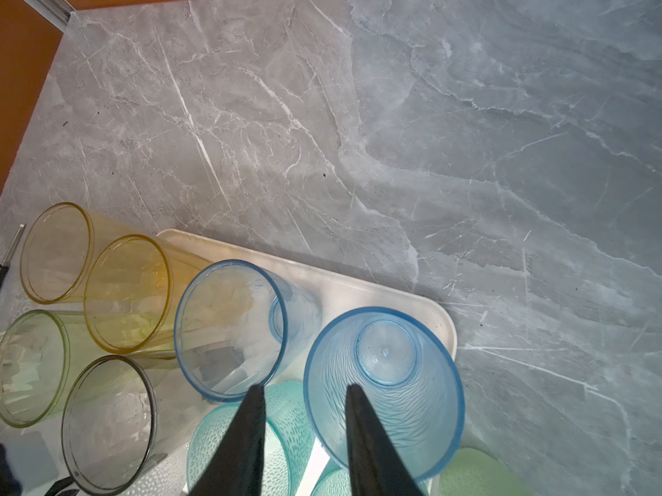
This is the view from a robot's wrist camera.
(1) Is it the spot at pixel (457, 63) or the spot at pixel (44, 140) that's farther from the camera?
Solution: The spot at pixel (44, 140)
(2) Is it the spot at pixel (636, 342) or the spot at pixel (279, 166) that's farther from the camera?
Solution: The spot at pixel (279, 166)
(3) Is it the spot at pixel (533, 434) or the spot at pixel (250, 172) that's farther from the camera?
Solution: The spot at pixel (250, 172)
(4) How far does the camera sit from the spot at pixel (245, 401) in mm?
Solution: 83 mm
(5) How much is the distance from the spot at pixel (44, 140) to the spot at pixel (533, 434) in mm?
Solution: 808 mm
